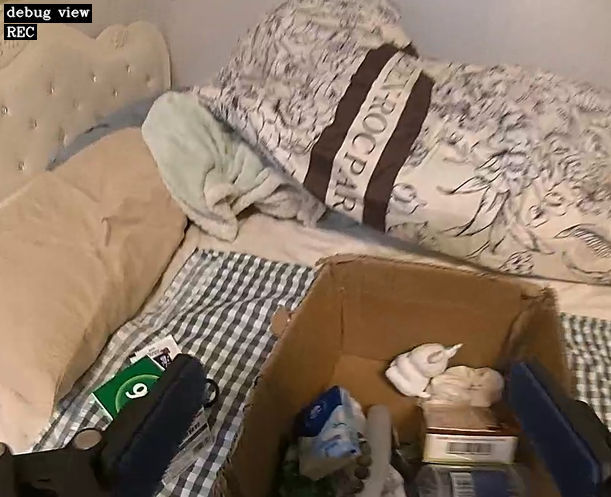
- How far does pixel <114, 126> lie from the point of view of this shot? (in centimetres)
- approximately 103.8 cm
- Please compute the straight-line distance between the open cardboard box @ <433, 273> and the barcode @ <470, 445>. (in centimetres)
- approximately 16.2 cm
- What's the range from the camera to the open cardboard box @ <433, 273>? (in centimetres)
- approximately 34.5 cm
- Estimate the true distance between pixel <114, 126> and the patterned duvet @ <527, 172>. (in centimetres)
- approximately 110.2 cm
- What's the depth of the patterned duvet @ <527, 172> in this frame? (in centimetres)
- approximately 50.8 cm
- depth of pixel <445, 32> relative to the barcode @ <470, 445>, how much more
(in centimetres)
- approximately 77.7 cm
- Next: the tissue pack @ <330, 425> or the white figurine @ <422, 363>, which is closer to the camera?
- the tissue pack
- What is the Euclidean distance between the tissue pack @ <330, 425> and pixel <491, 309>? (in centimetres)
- approximately 19.0 cm
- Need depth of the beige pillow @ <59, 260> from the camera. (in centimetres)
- approximately 44.6 cm
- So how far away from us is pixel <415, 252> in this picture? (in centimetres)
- approximately 61.9 cm
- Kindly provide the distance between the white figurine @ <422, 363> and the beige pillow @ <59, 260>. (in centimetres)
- approximately 47.3 cm
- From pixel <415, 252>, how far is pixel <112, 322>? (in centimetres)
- approximately 47.2 cm
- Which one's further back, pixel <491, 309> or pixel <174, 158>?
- pixel <174, 158>
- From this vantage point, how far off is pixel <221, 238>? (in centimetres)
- approximately 67.0 cm
